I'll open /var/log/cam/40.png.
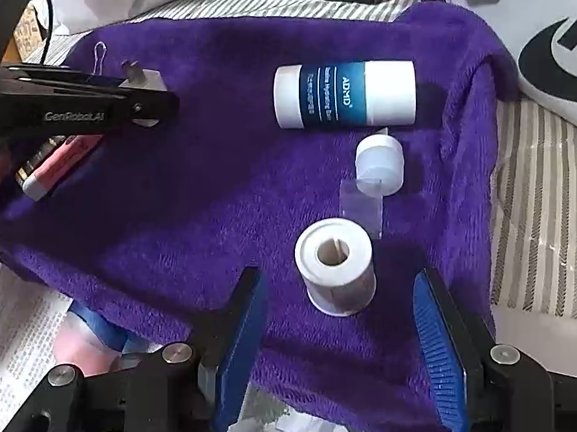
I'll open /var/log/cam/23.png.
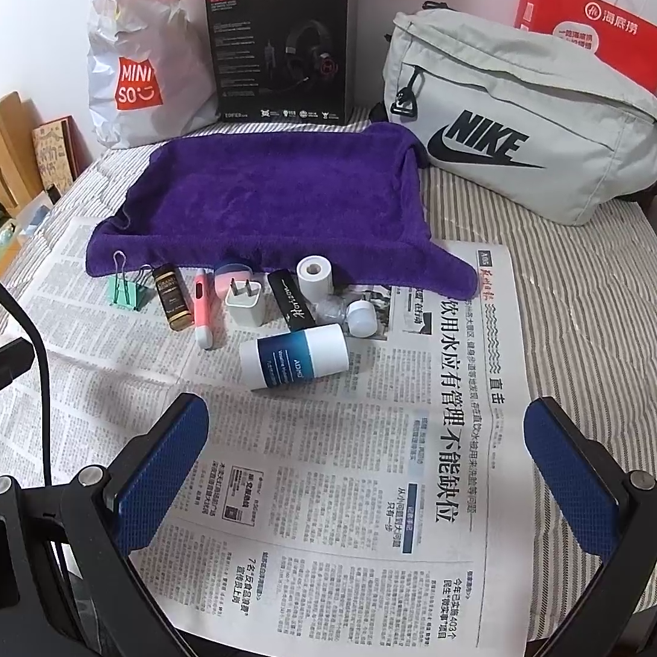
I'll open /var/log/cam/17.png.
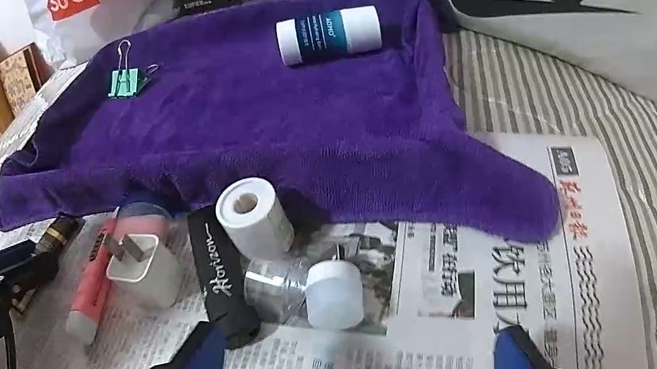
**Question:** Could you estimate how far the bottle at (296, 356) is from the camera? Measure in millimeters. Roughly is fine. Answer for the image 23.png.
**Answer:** 248 mm

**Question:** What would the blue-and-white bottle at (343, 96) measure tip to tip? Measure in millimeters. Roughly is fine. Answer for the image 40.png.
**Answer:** 75 mm

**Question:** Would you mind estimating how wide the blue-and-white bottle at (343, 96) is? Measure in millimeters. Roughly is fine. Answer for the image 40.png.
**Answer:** 35 mm

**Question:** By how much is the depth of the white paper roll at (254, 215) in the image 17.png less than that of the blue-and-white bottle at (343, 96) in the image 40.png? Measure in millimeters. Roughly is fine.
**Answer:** 39 mm

